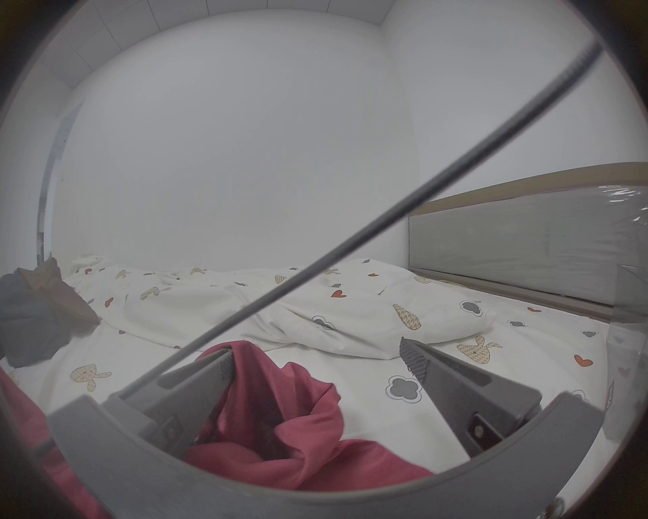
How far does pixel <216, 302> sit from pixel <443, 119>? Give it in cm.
141.1 cm
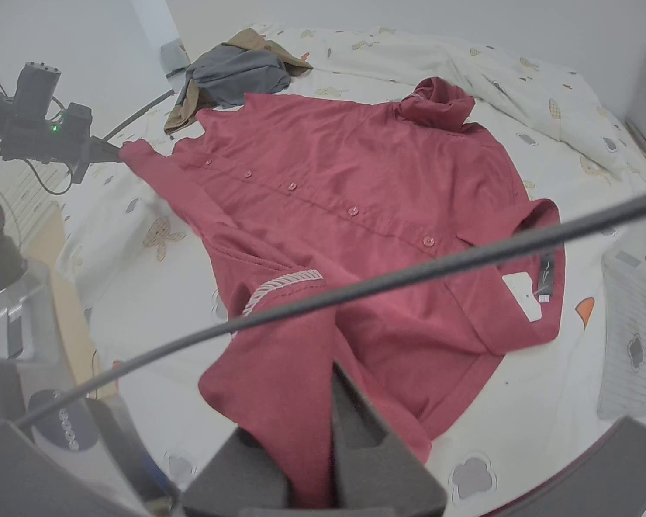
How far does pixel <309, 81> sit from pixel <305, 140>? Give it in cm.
38.3 cm
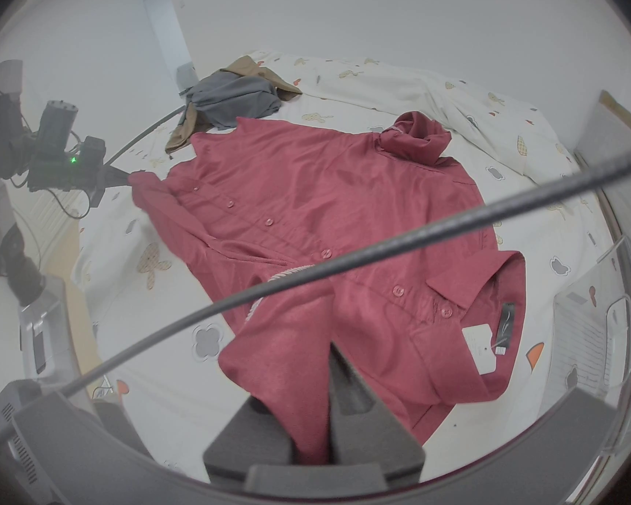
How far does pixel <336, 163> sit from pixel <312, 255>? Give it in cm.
17.8 cm
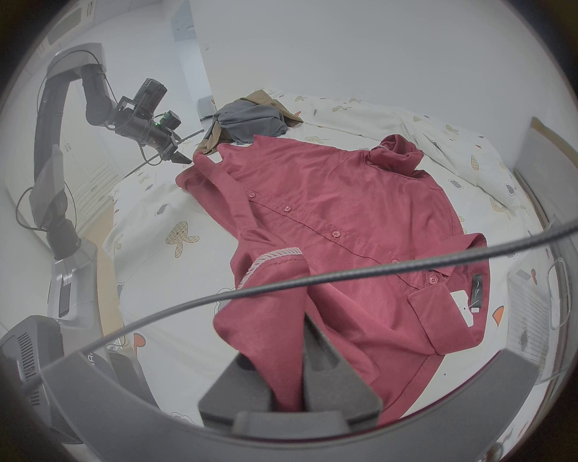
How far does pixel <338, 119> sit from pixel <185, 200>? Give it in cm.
65.4 cm
